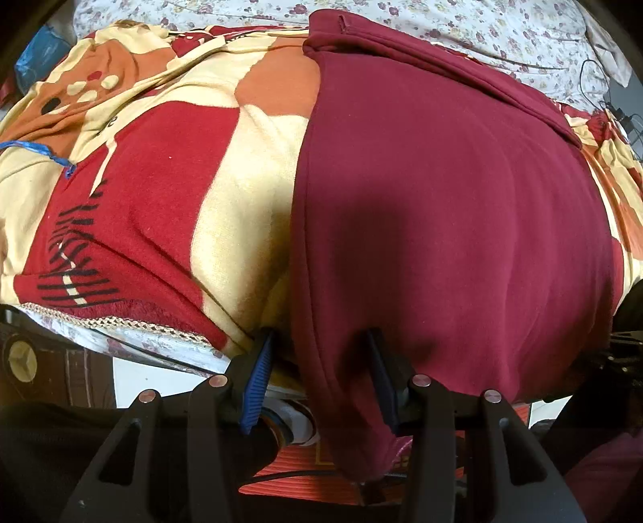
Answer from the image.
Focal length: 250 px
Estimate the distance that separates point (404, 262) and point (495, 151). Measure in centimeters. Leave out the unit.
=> 13.3
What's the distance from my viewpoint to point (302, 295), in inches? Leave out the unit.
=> 4.0
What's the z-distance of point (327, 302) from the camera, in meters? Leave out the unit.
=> 0.104
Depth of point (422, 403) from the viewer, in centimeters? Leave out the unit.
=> 6.4
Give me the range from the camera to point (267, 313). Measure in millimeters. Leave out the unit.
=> 119
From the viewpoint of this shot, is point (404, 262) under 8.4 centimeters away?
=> no
